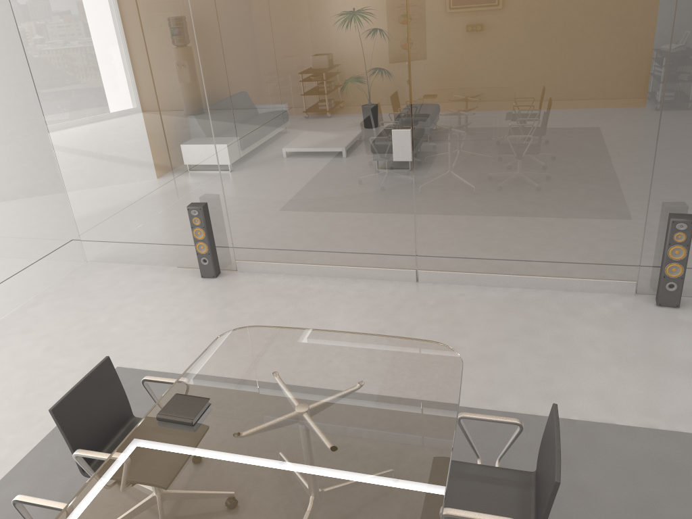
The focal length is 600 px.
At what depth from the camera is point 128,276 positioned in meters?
5.76

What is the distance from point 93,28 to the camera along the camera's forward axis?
16.3ft

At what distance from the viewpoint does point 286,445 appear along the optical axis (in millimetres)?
2437

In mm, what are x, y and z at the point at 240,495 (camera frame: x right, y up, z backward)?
(-388, -873, -2215)

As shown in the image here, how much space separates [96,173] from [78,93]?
73 cm

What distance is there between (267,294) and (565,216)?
2.50m

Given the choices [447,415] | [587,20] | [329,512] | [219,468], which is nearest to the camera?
[329,512]

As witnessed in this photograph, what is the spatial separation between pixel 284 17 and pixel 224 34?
527 millimetres

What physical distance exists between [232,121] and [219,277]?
145cm

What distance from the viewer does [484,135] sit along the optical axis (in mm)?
4463

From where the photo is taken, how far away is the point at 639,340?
4112 mm

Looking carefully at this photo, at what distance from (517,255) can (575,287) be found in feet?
1.71

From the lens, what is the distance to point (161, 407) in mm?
2728

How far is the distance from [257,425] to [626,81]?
10.9 ft

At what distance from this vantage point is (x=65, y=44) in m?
5.12

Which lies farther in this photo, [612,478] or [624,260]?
[624,260]

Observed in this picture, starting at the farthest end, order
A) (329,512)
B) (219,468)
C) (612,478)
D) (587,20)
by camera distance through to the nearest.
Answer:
(587,20), (612,478), (219,468), (329,512)

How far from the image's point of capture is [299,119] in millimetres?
4813

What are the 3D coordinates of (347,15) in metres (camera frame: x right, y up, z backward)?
(0.01, 1.77, -4.36)

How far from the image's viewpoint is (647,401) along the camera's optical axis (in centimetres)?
356

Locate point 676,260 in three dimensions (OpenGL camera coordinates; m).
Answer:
(2.36, -0.01, -4.29)

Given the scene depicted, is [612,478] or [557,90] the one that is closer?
[612,478]

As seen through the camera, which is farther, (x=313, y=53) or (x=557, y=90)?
(x=313, y=53)
